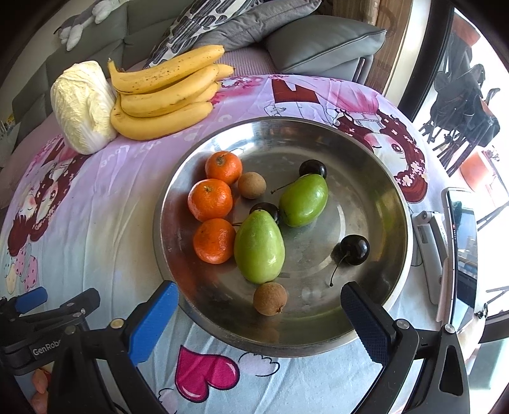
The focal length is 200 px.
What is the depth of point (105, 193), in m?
0.199
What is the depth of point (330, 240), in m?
0.172
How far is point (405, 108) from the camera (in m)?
0.554
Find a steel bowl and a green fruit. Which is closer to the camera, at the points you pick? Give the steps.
Steel bowl: pixel (366, 203), depth ≈ 18.3 cm
Green fruit: pixel (258, 247), depth ≈ 13.0 cm
Compare the depths: 13.0 < 18.3
Answer: green fruit
